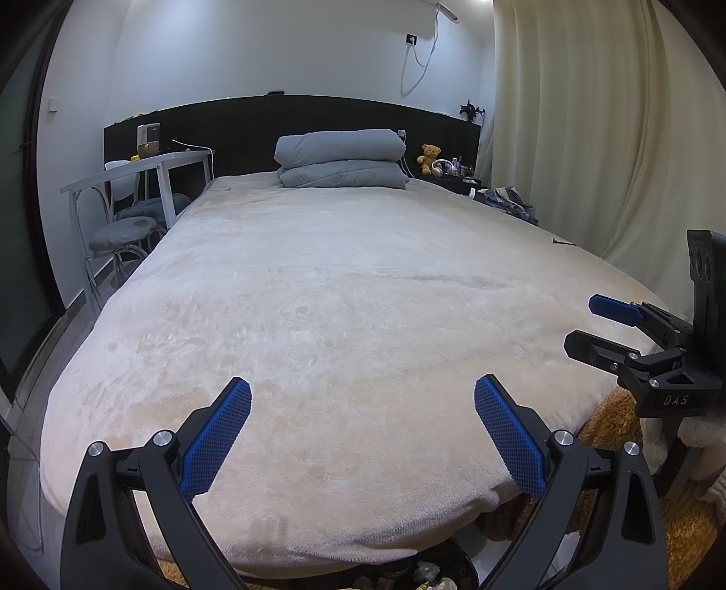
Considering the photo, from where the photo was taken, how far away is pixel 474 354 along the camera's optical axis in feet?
1.057

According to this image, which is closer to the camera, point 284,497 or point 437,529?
point 284,497

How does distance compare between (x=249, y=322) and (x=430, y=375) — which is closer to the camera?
(x=430, y=375)

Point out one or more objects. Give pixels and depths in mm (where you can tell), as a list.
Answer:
- teddy bear (429,158): 1966 mm
- dark bin (436,574)
- white table (167,189): 806 mm
- bed (345,318): 359 mm
- folded grey duvet (340,157): 1282 mm

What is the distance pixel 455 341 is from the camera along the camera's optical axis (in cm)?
34.1

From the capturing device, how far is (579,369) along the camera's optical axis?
310 mm

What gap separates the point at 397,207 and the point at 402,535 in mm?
924

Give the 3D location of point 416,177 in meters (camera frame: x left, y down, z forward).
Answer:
(-0.413, -0.983, 2.024)

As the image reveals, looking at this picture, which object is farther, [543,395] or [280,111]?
[280,111]

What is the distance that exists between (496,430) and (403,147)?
59.86 inches

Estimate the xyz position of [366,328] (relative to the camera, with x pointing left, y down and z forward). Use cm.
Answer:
(-0.3, 3.2, 34.8)

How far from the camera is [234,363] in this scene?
268 millimetres

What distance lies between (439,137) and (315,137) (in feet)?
4.060

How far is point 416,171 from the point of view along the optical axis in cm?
203.0

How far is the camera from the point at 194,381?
0.778 feet

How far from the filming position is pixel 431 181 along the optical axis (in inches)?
76.98

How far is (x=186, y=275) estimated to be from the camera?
402mm

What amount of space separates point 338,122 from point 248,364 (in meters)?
1.935
